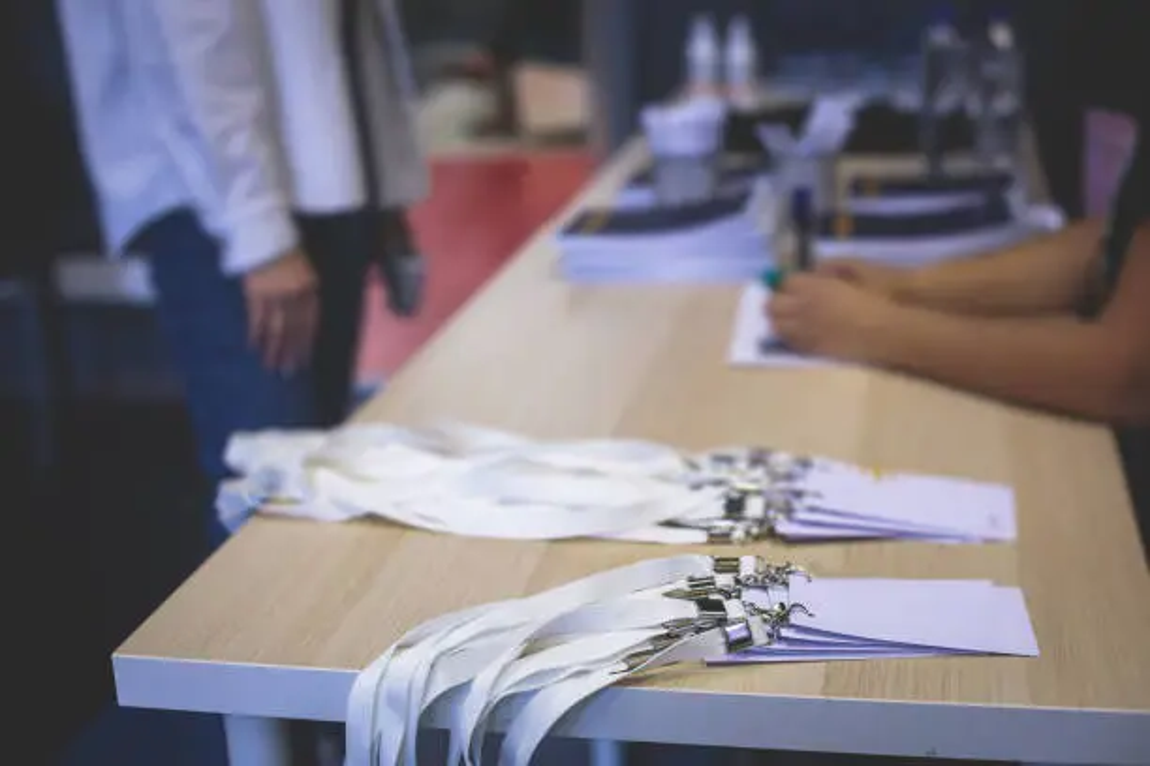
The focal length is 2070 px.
Query: The bundle of white lanyards near (481, 481) to the paper pile on table near (895, 620), how far?
a: 0.64 m
b: 0.14 m
c: 0.29 m
d: 1.40 m
Result: c
Query: The plastic water bottle near (940, 87): how long?
a: 0.12 m
b: 0.08 m
c: 0.26 m
d: 0.18 m
Result: d
Query: The bundle of white lanyards near (481, 481) and the plastic water bottle near (940, 87): which one is nearer to the camera?
a: the plastic water bottle
b: the bundle of white lanyards
Result: b
